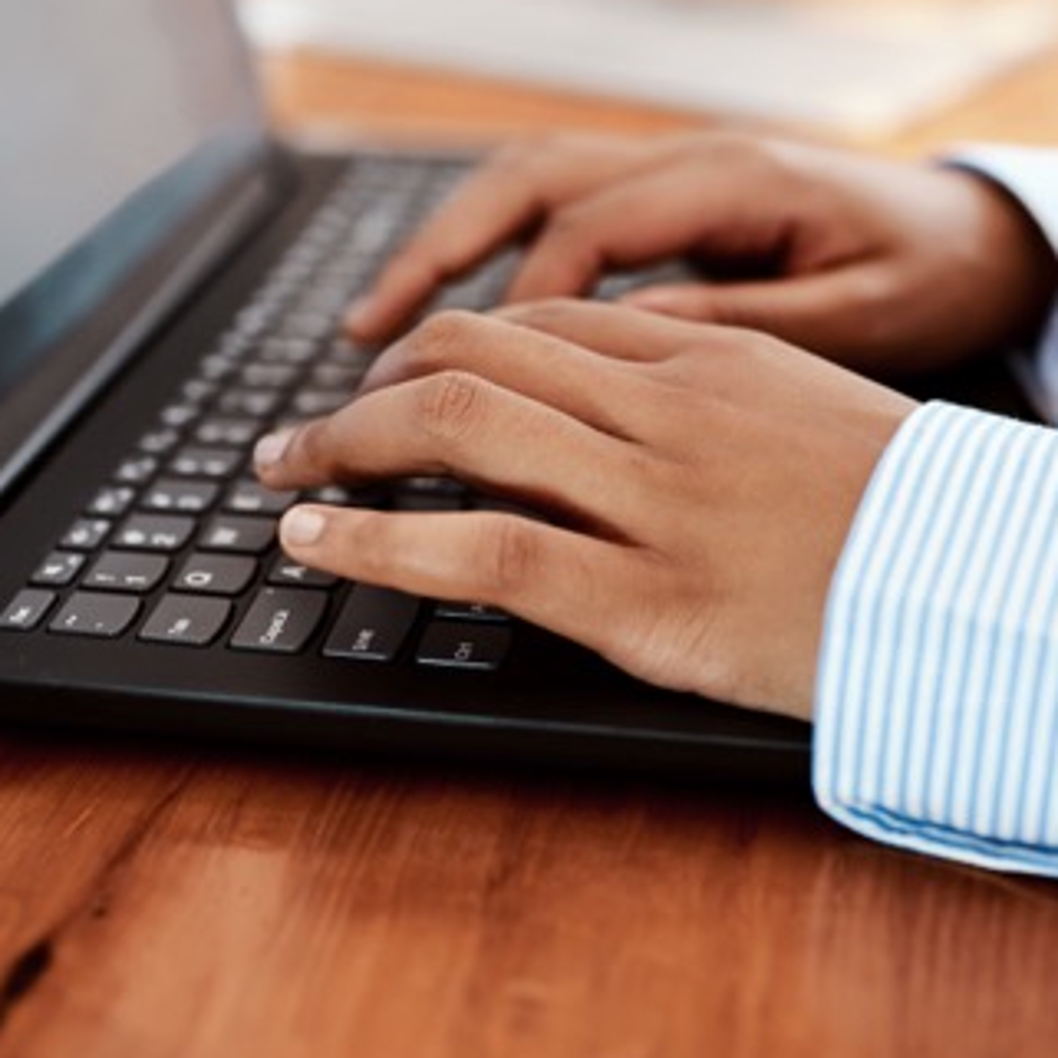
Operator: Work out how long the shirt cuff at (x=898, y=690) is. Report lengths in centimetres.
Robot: My estimate is 10.4 centimeters.
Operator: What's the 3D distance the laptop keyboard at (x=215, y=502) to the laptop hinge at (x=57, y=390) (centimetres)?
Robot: Best guess: 8.7 centimeters.
